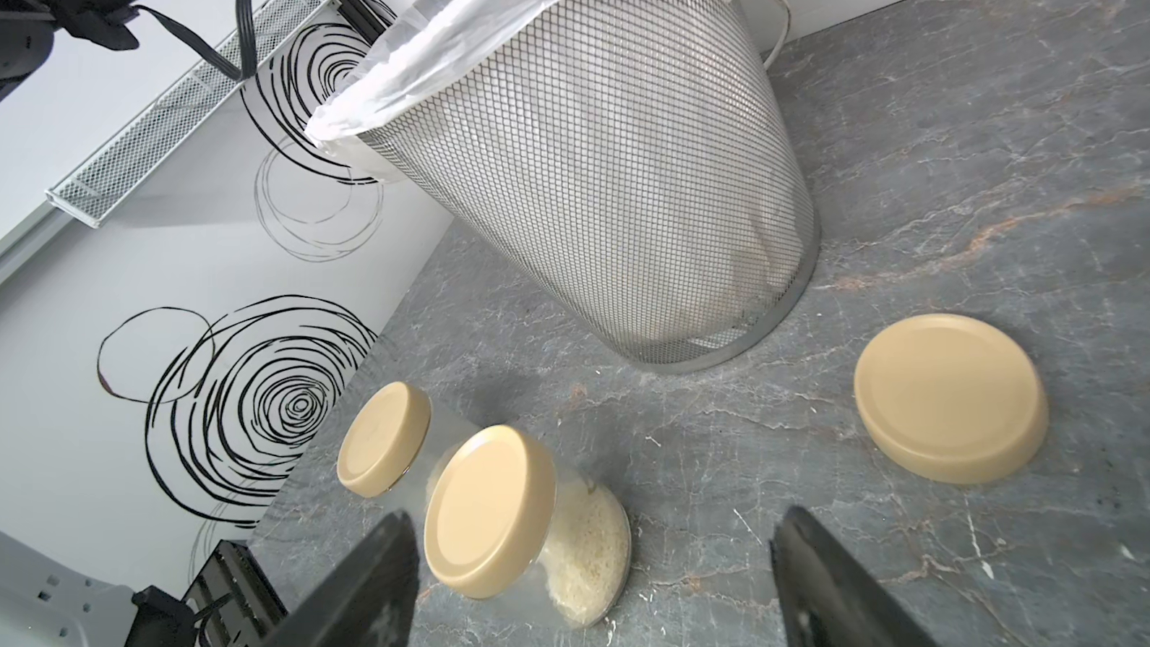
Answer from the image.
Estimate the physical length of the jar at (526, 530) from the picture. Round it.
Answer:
0.13 metres
